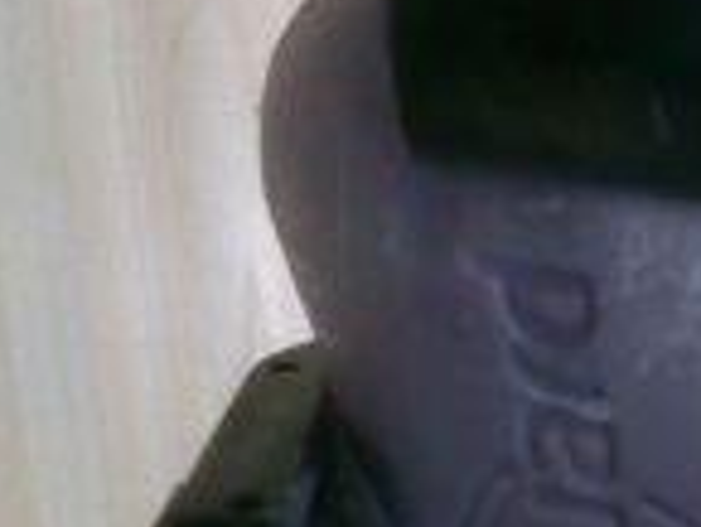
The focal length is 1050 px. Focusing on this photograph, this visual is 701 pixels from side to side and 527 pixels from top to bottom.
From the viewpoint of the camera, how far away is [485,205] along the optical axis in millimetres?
67

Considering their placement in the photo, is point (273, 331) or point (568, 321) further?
point (273, 331)

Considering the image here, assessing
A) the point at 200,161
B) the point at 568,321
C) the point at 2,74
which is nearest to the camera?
the point at 568,321

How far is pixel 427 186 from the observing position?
0.07 meters

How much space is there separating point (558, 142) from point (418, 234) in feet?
0.04

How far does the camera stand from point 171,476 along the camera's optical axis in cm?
24.5

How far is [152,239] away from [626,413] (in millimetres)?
192

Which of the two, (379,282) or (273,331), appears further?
(273,331)

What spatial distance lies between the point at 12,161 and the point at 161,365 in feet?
0.18

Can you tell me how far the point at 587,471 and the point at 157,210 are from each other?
19.3cm

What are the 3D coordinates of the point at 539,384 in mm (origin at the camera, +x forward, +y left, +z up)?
(68, -13, -8)

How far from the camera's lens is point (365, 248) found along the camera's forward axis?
7.0cm

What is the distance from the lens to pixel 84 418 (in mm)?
227

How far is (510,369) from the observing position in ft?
0.22

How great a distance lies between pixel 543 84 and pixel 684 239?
0.044 feet

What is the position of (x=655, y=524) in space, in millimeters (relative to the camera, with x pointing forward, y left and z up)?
(69, -21, -18)

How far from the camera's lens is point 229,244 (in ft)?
0.88

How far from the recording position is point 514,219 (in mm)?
67

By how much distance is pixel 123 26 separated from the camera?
248 mm

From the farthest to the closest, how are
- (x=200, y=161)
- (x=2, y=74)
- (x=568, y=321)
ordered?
(x=200, y=161)
(x=2, y=74)
(x=568, y=321)

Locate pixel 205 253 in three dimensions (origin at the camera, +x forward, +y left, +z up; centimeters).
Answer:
(26.2, 3.4, 0.2)
